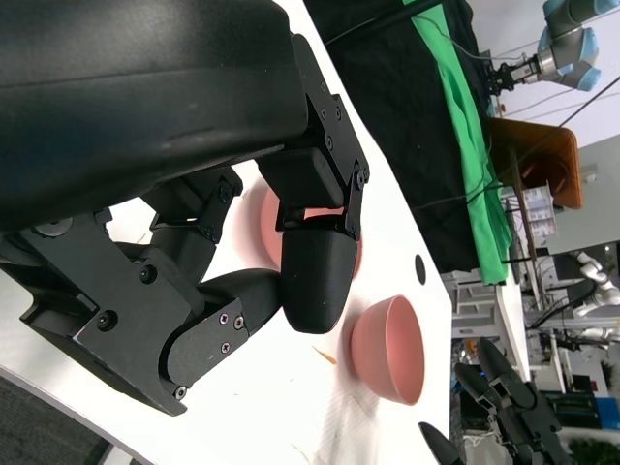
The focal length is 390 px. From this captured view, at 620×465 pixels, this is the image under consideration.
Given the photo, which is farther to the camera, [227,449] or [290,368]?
[290,368]

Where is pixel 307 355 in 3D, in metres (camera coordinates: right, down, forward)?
(-0.007, 0.117, 0.365)

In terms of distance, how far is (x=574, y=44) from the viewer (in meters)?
1.341

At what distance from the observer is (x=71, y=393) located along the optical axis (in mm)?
192

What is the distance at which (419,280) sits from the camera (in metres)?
0.723

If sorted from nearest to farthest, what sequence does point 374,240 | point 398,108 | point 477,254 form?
point 374,240, point 398,108, point 477,254

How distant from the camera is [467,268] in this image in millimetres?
1139

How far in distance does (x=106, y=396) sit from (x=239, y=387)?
0.330ft

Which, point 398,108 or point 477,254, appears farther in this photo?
point 477,254

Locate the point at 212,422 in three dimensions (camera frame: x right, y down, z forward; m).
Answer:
(-0.070, 0.129, 0.259)

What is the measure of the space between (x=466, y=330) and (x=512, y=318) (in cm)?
18.1

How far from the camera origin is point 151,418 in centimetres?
22.4

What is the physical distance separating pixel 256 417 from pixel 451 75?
827mm

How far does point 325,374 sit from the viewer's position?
384 mm

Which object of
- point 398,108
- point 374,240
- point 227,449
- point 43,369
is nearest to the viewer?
point 43,369

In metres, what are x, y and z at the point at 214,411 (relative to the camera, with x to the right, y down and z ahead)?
(-0.069, 0.122, 0.261)

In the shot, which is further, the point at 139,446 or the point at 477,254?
the point at 477,254

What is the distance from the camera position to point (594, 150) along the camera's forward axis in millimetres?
1520

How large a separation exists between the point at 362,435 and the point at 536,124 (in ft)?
3.323

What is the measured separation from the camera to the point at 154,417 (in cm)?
22.6

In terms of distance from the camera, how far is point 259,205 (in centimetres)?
34.7

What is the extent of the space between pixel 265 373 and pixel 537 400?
207 mm

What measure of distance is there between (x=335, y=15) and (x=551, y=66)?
1.076m
